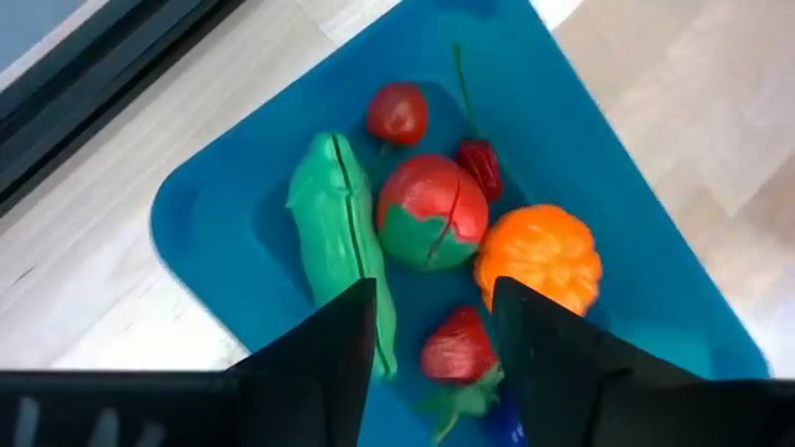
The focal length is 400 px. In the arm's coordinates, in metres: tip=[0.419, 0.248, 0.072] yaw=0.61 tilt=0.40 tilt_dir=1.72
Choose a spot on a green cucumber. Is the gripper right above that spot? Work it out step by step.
Green cucumber: pixel (338, 236)
Going straight down, the gripper lands at: (399, 273)
Error right in the image ≈ -0.026 m
Error up in the image ≈ 0.016 m
Image right, in the arm's axes = (cos(yaw), sin(yaw)) = (cos(0.61), sin(0.61)) = (0.820, 0.573)
Image up, in the arm's axes = (-sin(yaw), cos(yaw)) = (-0.573, 0.820)
Move = error right × image right + error up × image up = -0.026 × (0.820, 0.573) + 0.016 × (-0.573, 0.820) = (-0.030, -0.002) m
Goal = tip + move = (0.419, 0.248) + (-0.030, -0.002) = (0.389, 0.246) m
Distance to move = √((-0.030)² + (-0.002)²) = 0.030 m
Lined up (within 0.02 m)? 0.030 ≥ 0.02, so no
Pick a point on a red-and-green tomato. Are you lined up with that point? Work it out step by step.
Red-and-green tomato: pixel (432, 211)
Going straight down, the gripper lands at: (399, 273)
Error right in the image ≈ 0.007 m
Error up in the image ≈ 0.024 m
Image right, in the arm's axes = (cos(yaw), sin(yaw)) = (cos(0.61), sin(0.61)) = (0.820, 0.573)
Image up, in the arm's axes = (-sin(yaw), cos(yaw)) = (-0.573, 0.820)
Move = error right × image right + error up × image up = 0.007 × (0.820, 0.573) + 0.024 × (-0.573, 0.820) = (-0.008, 0.024) m
Goal = tip + move = (0.419, 0.248) + (-0.008, 0.024) = (0.411, 0.272) m
Distance to move = √((-0.008)² + 0.024²) = 0.025 m
Lined up (within 0.02 m)? 0.025 ≥ 0.02, so no
